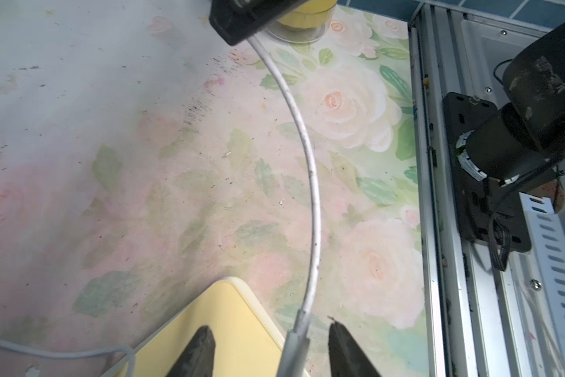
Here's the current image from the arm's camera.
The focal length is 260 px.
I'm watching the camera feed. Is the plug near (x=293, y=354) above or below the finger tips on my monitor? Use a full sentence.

In the photo, the plug near (x=293, y=354) is below the finger tips.

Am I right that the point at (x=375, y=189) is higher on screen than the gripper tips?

Yes.

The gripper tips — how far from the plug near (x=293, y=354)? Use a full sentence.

Right now, the plug near (x=293, y=354) is 11 mm from the gripper tips.

